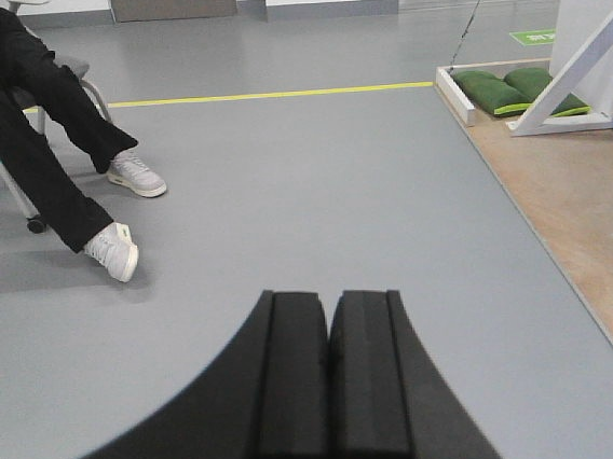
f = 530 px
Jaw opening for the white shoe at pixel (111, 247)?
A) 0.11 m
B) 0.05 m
A)
